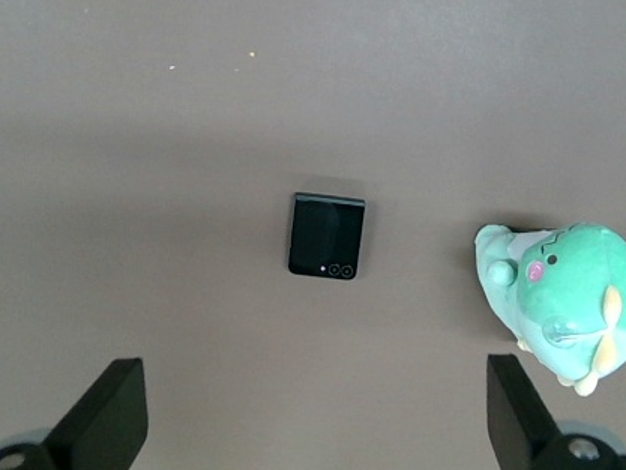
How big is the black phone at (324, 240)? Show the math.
True size ≈ 8.4 cm
Edges: (320, 277), (330, 196)
Size in the image = sqrt((330 - 320)^2 + (277 - 196)^2) = 82 px
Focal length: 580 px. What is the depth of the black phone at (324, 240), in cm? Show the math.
Depth = focal length * true size / size in the image = 580 * 8.4 / 82 = 59.4 cm
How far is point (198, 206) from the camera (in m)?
0.593
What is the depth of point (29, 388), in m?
0.617
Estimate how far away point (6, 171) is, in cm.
58.5
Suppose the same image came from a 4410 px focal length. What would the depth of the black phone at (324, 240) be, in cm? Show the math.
Depth = focal length * true size / size in the image = 4410 * 8.4 / 82 = 451.8 cm
